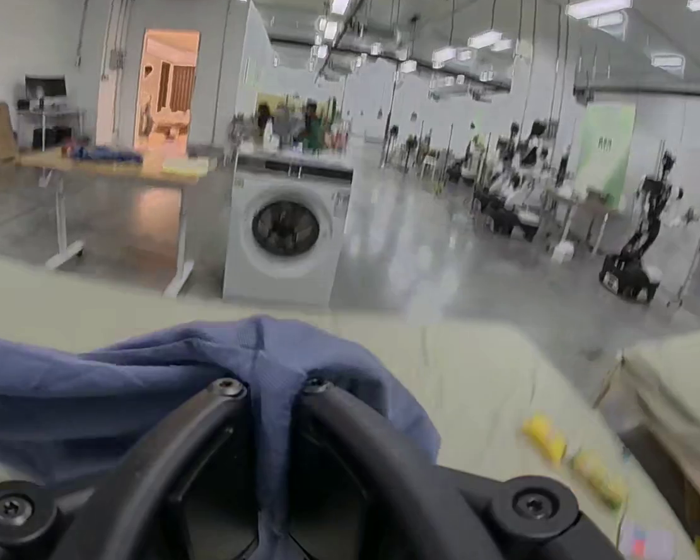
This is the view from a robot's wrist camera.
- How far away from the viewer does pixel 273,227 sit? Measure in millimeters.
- Close to 1843 millimeters.
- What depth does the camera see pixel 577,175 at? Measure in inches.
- It's 181.0 inches away.
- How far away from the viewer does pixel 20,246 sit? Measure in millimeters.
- It's roughly 1742 millimeters from the lens.
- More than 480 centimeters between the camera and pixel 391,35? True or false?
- True.
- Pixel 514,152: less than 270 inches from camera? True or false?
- True.
